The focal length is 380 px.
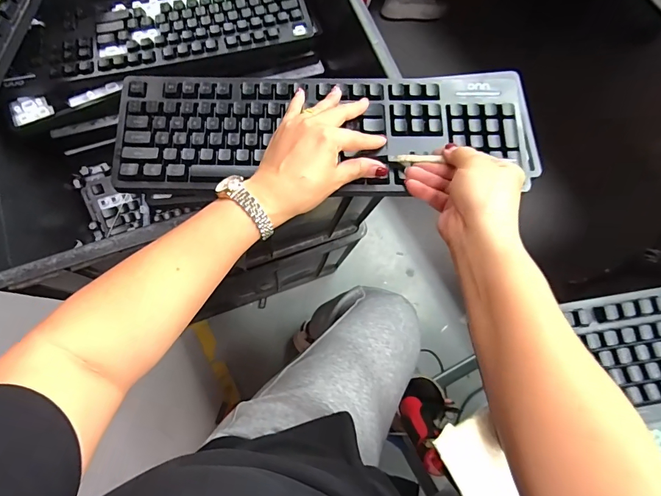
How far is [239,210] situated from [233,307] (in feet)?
2.66

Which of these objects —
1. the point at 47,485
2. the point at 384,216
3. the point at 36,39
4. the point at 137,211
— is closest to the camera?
the point at 47,485

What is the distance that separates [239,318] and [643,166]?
1.81m

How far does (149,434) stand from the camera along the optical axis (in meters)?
0.98

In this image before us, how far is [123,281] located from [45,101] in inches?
14.07

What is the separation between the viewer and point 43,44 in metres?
0.48

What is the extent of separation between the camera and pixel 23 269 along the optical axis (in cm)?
37.4

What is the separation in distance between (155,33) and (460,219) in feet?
1.55

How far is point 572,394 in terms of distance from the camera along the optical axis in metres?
0.27

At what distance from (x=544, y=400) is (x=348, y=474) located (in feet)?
0.61

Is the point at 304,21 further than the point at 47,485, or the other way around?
the point at 304,21

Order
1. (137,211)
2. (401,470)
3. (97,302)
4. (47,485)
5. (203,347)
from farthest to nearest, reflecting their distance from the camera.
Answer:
(203,347)
(401,470)
(137,211)
(97,302)
(47,485)

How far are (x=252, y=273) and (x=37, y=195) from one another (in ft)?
1.33

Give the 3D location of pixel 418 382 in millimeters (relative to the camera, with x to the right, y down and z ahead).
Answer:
(154, 240, 706)

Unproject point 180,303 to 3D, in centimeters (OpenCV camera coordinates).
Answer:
(-12.7, 4.7, 31.3)

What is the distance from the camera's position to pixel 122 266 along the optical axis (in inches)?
12.09

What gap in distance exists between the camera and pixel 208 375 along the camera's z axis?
3.412 ft

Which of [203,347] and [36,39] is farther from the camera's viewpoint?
[203,347]

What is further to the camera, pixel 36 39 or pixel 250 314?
pixel 250 314

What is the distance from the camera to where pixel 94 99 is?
0.50 m

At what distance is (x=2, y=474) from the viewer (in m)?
0.18

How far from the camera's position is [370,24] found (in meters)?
0.51

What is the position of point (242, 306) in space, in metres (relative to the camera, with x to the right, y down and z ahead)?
(-0.259, 0.170, 1.098)
